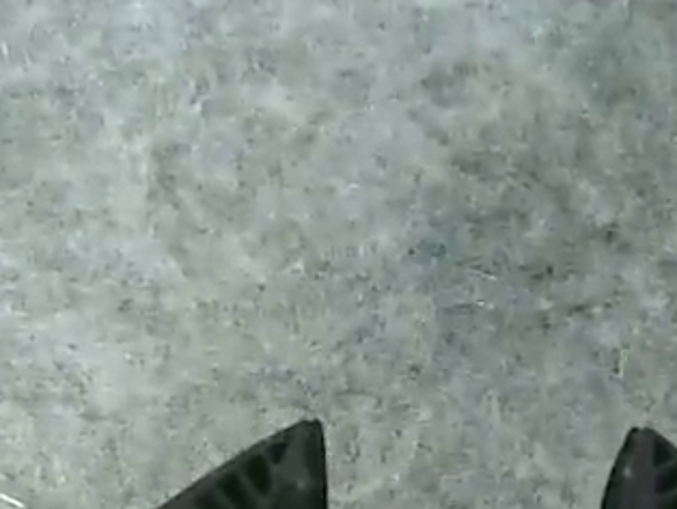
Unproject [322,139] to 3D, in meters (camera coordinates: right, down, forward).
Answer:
(-0.003, -0.020, 0.175)

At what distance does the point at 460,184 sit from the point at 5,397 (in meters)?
0.089

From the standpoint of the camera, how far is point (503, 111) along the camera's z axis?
173mm

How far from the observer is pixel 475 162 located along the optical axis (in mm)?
173

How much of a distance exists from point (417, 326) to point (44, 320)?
66 millimetres

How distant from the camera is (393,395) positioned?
0.173m

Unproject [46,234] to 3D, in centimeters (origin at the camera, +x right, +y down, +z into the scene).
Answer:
(-5.2, -0.4, 17.7)

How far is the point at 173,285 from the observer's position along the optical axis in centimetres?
17.5

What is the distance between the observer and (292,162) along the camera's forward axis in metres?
0.175

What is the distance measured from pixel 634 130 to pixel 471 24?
0.113 feet

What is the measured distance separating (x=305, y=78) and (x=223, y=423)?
63mm

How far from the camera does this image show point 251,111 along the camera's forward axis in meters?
0.175

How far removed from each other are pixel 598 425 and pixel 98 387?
0.293ft

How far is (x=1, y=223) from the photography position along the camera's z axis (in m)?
0.177

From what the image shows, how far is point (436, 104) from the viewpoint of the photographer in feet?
0.571

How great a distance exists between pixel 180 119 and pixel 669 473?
0.104 meters

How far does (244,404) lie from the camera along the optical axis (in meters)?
0.175

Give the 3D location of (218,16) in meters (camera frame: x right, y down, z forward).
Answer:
(-0.021, -0.042, 0.176)
